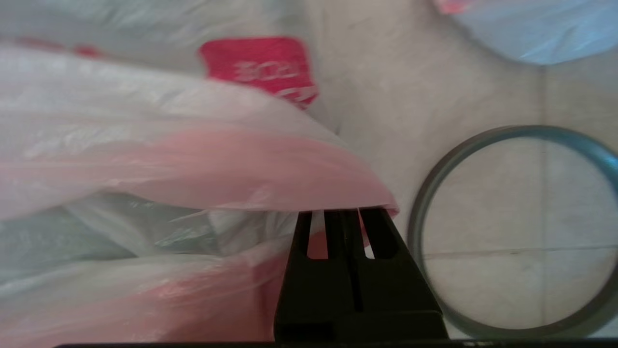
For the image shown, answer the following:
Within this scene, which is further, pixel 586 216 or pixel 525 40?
pixel 586 216

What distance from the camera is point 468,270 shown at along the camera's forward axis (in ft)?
1.17

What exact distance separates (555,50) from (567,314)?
0.30 m

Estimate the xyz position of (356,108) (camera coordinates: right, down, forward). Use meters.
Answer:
(0.050, -0.074, 0.340)

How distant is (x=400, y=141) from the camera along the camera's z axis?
1.125 feet

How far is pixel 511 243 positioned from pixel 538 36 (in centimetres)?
21.8

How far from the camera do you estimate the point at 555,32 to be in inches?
10.05

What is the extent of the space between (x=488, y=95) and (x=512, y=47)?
5.5 centimetres

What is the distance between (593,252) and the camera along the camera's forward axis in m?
0.35

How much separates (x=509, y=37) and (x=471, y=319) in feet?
1.01

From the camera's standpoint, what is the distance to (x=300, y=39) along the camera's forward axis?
0.33 meters

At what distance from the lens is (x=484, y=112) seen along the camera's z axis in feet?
1.10

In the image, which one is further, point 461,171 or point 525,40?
point 461,171

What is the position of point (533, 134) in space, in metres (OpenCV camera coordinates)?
(0.242, -0.045, 0.333)

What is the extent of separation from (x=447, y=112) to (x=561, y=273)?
0.23 metres

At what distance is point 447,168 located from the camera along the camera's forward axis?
0.34 metres

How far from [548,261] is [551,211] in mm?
57

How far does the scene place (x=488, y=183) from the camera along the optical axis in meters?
0.34

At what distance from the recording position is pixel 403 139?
343mm

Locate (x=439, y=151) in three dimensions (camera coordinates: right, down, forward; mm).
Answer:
(143, -27, 343)
